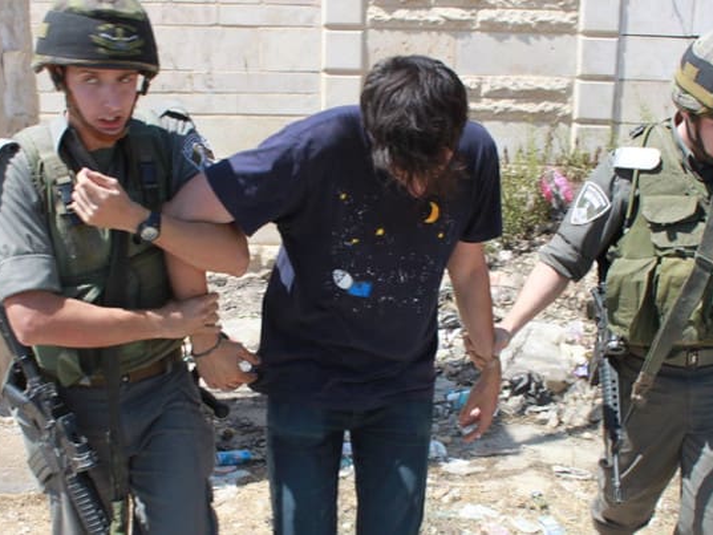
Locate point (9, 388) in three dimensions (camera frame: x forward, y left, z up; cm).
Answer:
(224, 88, -31)

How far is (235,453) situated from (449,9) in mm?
4171

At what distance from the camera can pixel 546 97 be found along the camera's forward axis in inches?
279

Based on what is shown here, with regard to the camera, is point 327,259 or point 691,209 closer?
point 327,259

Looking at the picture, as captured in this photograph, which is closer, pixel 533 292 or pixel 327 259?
pixel 327 259

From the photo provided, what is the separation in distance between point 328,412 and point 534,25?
5409 millimetres

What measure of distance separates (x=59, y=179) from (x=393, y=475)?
1096 mm

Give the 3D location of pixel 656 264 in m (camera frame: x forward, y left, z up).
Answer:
(2.63, -0.87, 0.01)

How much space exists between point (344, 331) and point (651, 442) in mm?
1149

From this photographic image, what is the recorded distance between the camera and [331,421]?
88.7 inches

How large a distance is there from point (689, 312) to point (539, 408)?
225cm

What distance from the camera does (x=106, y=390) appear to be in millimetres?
2181

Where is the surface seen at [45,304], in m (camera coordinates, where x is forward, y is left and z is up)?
(2.02, 0.71, -0.09)

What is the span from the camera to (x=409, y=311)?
2.25m

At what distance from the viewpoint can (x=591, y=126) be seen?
7111mm

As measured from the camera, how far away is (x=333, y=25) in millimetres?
6877

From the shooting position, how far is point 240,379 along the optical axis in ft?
7.45

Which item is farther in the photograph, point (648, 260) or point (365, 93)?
point (648, 260)

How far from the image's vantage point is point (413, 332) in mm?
2277

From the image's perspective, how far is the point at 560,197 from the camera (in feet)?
22.6

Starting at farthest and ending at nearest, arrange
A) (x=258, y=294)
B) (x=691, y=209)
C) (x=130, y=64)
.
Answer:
(x=258, y=294), (x=691, y=209), (x=130, y=64)

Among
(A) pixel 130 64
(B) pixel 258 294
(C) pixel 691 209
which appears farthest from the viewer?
(B) pixel 258 294

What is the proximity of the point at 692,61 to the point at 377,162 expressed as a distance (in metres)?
1.10
